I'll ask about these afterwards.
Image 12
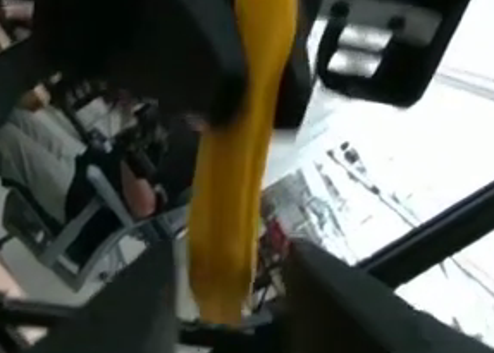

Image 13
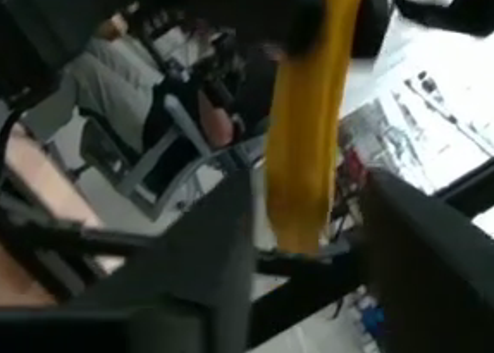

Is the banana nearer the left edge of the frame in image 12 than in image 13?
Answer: yes
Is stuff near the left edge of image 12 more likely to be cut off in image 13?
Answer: no
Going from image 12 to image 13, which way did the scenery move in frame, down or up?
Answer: up
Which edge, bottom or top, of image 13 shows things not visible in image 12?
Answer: bottom
